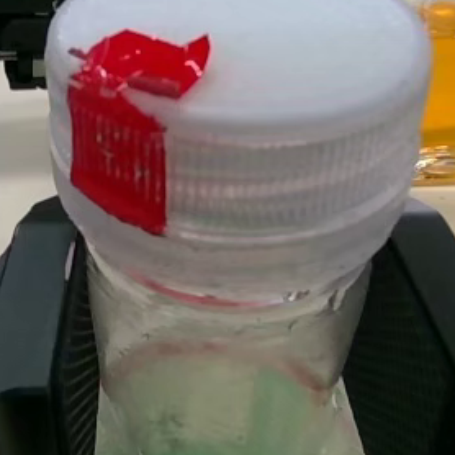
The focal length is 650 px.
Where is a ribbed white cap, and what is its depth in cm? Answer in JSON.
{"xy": [292, 141], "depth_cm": 5.3}
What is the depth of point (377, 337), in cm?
7.2
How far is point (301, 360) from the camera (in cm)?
7.2
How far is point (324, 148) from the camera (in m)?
0.053
